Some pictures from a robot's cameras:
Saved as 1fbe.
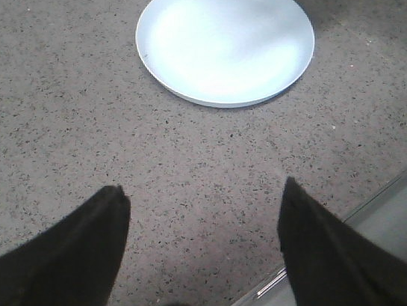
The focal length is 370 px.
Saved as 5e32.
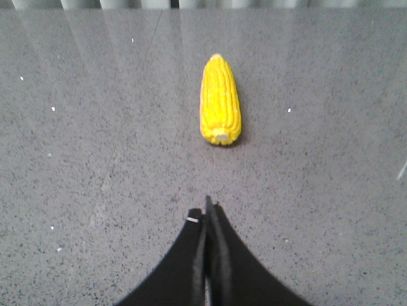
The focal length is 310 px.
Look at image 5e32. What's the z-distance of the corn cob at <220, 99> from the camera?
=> about 386mm
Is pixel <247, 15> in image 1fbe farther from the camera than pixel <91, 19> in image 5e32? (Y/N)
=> N
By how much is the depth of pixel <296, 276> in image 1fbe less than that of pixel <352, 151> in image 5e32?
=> 274mm
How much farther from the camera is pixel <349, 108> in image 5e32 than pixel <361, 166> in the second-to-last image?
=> 112mm
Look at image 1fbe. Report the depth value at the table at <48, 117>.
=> about 342mm
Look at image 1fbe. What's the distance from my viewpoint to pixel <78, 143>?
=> about 329mm
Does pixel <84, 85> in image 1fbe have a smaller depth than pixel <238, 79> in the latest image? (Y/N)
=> Y
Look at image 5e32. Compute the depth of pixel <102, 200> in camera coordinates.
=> about 342mm
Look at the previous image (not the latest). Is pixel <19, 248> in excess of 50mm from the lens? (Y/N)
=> Y
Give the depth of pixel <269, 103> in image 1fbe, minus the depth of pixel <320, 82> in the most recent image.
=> -124mm
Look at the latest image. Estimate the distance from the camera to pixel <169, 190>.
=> about 349mm
